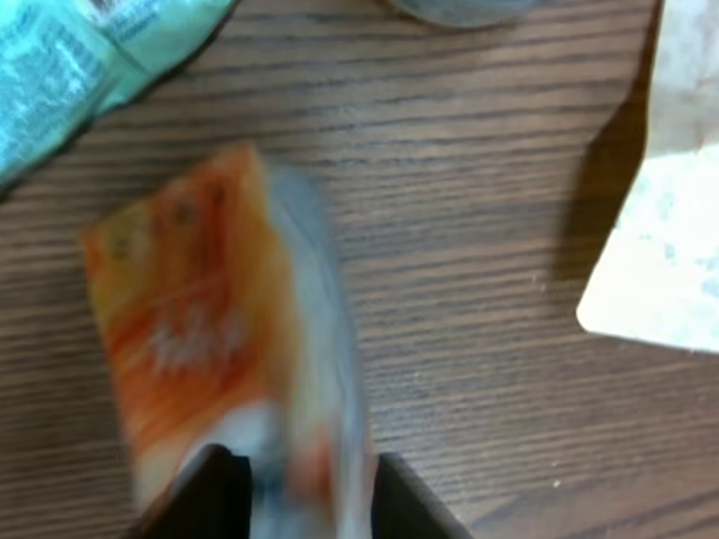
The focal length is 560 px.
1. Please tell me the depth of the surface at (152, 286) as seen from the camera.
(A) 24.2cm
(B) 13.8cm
B
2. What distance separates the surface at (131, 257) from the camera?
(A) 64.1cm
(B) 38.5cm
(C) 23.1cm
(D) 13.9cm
D
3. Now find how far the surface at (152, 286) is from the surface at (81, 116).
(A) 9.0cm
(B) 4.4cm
B
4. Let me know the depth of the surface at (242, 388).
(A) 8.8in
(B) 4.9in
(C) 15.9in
B
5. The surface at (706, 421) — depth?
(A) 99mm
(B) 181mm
B
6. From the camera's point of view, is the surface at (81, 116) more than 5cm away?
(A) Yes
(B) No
A
